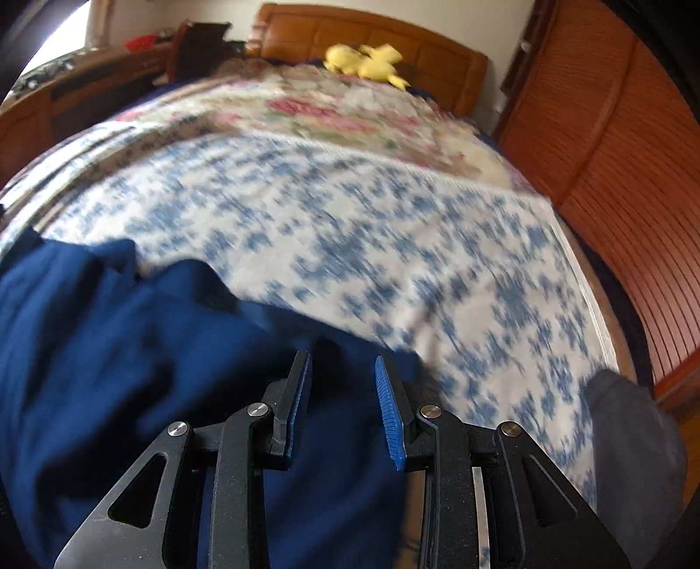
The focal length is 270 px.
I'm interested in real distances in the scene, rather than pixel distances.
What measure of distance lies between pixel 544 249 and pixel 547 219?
108mm

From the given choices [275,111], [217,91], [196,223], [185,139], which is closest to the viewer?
[196,223]

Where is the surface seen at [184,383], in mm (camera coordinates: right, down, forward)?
(-97, 57, 138)

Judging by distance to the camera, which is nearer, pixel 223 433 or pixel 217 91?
pixel 223 433

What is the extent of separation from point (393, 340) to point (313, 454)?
11.9 cm

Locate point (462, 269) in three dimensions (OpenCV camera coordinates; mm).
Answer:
(145, -25, 303)

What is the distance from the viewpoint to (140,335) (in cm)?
15.2

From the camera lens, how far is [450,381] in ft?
0.702

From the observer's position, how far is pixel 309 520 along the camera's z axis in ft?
0.370

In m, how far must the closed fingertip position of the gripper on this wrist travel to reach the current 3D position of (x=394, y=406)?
0.050

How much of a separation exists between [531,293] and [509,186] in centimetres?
32.5

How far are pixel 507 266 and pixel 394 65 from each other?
57.29 inches

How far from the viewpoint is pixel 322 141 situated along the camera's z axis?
0.496 metres

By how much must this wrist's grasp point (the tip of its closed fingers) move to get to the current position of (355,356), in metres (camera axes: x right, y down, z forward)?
(0.008, 0.012, 0.065)

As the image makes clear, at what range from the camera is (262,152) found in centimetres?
40.8

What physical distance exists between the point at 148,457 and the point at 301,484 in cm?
10.8

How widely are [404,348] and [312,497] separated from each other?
0.142 metres

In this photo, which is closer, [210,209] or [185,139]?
[210,209]

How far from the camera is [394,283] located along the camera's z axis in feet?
0.889

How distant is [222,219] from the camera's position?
0.284 meters

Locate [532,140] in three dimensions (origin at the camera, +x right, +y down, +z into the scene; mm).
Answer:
(812, -641, 808)

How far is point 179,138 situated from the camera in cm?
39.8

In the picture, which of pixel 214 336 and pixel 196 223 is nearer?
pixel 214 336

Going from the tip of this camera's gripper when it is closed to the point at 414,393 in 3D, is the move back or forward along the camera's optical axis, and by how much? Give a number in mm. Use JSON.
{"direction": "back", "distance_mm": 41}

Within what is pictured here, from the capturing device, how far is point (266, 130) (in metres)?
0.485

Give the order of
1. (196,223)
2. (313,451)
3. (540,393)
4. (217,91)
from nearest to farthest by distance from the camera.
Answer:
(313,451) → (540,393) → (196,223) → (217,91)

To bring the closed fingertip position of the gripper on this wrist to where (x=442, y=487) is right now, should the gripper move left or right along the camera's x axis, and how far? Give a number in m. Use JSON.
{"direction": "right", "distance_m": 0.022}
